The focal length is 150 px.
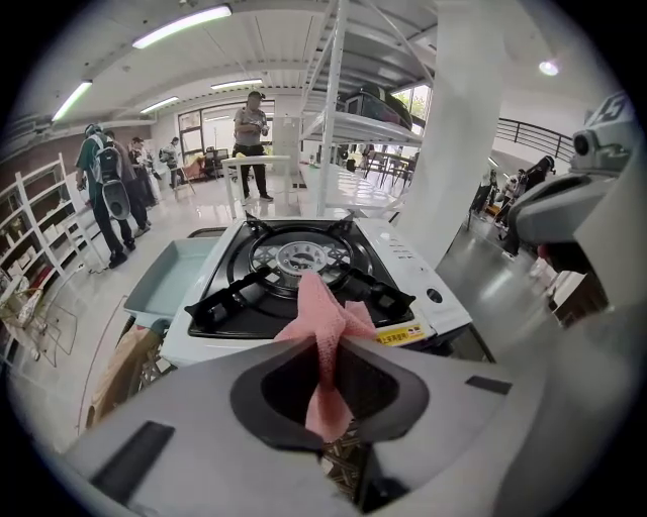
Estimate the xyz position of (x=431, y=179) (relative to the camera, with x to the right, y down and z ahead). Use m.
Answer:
(0.474, -0.355, 0.543)

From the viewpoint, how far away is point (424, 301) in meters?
0.153

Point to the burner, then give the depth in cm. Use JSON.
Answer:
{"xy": [299, 259], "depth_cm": 20.5}

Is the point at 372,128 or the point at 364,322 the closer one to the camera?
the point at 364,322

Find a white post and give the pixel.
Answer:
(459, 151)

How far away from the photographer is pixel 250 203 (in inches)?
93.84

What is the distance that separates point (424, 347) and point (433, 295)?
2.81 inches

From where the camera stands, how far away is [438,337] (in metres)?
0.121

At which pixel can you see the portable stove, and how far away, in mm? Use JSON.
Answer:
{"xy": [403, 263], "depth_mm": 203}

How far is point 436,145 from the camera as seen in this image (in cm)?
47.1

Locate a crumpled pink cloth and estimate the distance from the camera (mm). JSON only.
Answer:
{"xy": [321, 304], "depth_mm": 104}

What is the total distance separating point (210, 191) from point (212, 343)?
4.105 m

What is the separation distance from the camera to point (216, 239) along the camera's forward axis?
0.290 meters

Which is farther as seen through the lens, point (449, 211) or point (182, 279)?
point (449, 211)

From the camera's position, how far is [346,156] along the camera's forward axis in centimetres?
430.1

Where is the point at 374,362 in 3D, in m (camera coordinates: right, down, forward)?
(0.025, 0.050, 0.064)

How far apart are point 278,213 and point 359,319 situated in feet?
7.413

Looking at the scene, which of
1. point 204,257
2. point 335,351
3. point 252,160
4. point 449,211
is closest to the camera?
point 335,351

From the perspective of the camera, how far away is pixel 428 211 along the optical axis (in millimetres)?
597

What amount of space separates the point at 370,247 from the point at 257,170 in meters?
2.785

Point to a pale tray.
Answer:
(168, 283)

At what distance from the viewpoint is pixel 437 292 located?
16.5 cm
